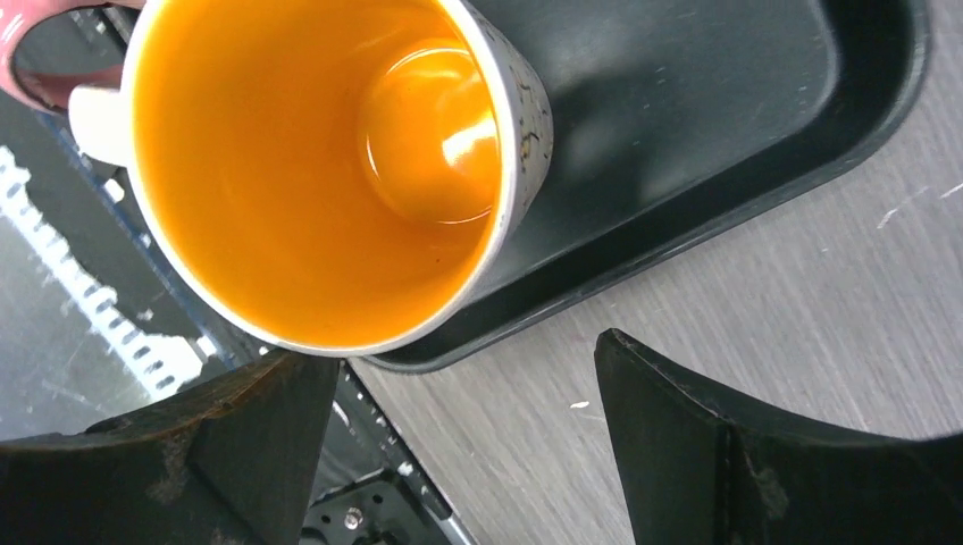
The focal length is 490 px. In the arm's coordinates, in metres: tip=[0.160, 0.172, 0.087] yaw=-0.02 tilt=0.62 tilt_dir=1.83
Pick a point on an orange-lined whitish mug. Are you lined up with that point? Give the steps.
Orange-lined whitish mug: pixel (318, 170)
Going straight down, the gripper lands at: (502, 271)
Error right in the image ≈ -0.046 m
Error up in the image ≈ 0.049 m
Image right, in the arm's axes = (cos(yaw), sin(yaw)) = (cos(-0.02), sin(-0.02)) = (1.000, -0.020)
Image up, in the arm's axes = (-sin(yaw), cos(yaw)) = (0.020, 1.000)
Move = error right × image right + error up × image up = -0.046 × (1.000, -0.020) + 0.049 × (0.020, 1.000) = (-0.045, 0.050) m
Target = tip + move = (0.160, 0.172) + (-0.045, 0.050) = (0.115, 0.222) m
Distance to move = √((-0.045)² + 0.050²) = 0.067 m
Lined up (within 0.02 m)? 0.067 ≥ 0.02, so no
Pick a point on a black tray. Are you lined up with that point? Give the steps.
Black tray: pixel (727, 170)
Going straight down, the gripper lands at: (502, 271)
Error right in the image ≈ 0.088 m
Error up in the image ≈ 0.047 m
Image right, in the arm's axes = (cos(yaw), sin(yaw)) = (cos(-0.02), sin(-0.02)) = (1.000, -0.020)
Image up, in the arm's axes = (-sin(yaw), cos(yaw)) = (0.020, 1.000)
Move = error right × image right + error up × image up = 0.088 × (1.000, -0.020) + 0.047 × (0.020, 1.000) = (0.089, 0.045) m
Target = tip + move = (0.160, 0.172) + (0.089, 0.045) = (0.249, 0.217) m
Distance to move = √(0.089² + 0.045²) = 0.100 m
Lined up (within 0.02 m)? 0.100 ≥ 0.02, so no
